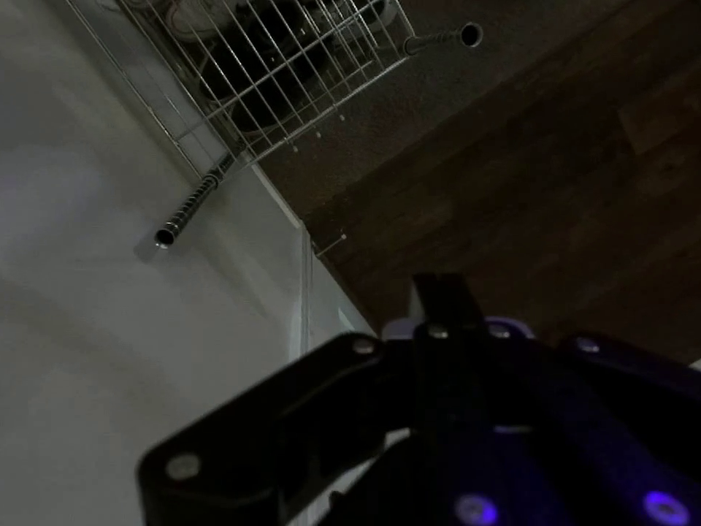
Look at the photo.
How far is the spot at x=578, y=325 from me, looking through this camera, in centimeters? 176.1 cm
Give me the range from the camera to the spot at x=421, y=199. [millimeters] 1571 mm
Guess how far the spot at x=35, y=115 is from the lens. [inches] 22.6 in
